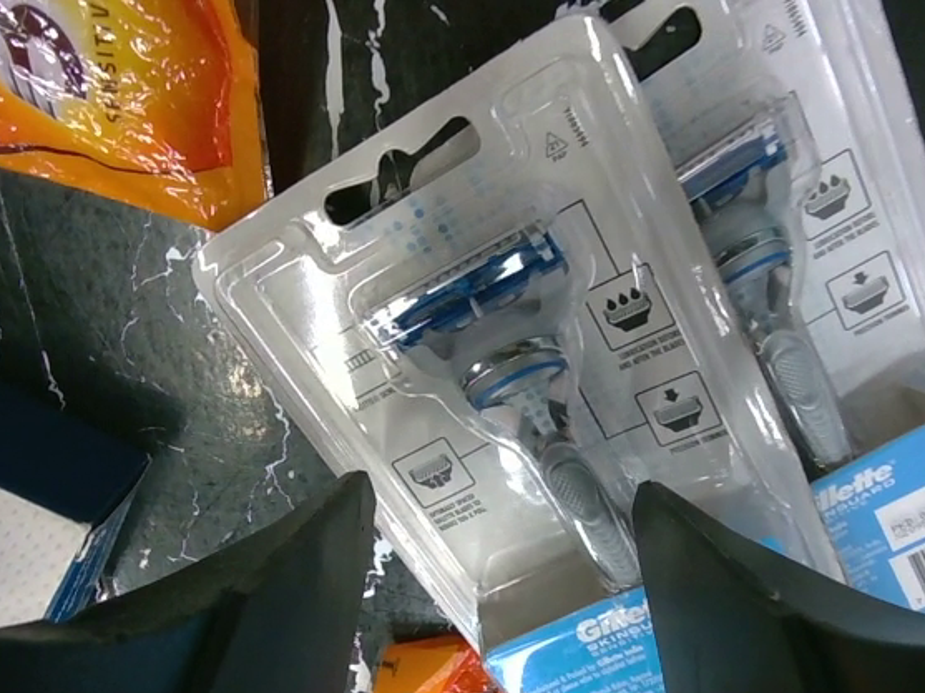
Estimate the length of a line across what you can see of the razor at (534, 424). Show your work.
Real size ≈ 8.7 cm
Opposite edges: (451, 266), (621, 588)
Size in pixels = sqrt((621 - 451)^2 + (588 - 266)^2) = 364 px
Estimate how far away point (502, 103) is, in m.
0.129
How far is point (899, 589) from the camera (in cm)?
18.9
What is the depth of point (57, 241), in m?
0.153
